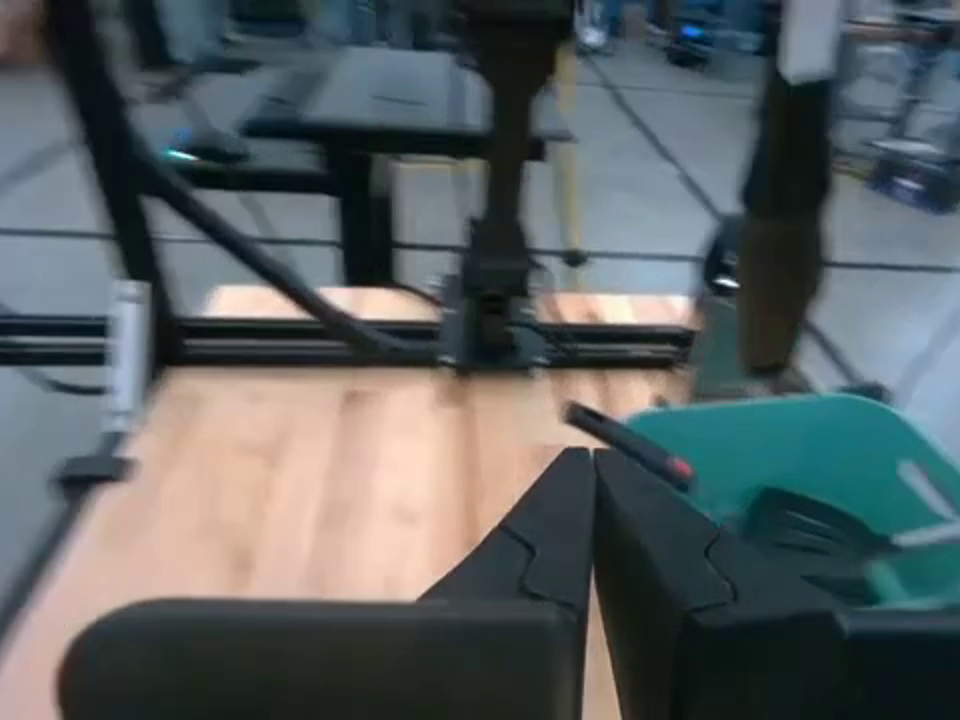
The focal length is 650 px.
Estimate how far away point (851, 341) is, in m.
2.639
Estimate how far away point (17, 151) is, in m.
3.509
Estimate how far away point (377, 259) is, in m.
1.226
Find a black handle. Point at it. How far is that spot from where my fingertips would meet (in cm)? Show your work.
Where the fingertips would meet: pixel (601, 475), depth: about 10.9 cm
Black handle: pixel (581, 417), depth: about 48.4 cm
Ahead = object depth - fingertip depth = 48.4 - 10.9 = 37.5 cm
Right of the fingertips: about 2.1 cm
Down from the fingertips: about 2.0 cm
Straight-line distance = sqrt(ahead^2 + right^2 + down^2) = sqrt(37.5^2 + 2.1^2 + 2.0^2) = 37.6 cm
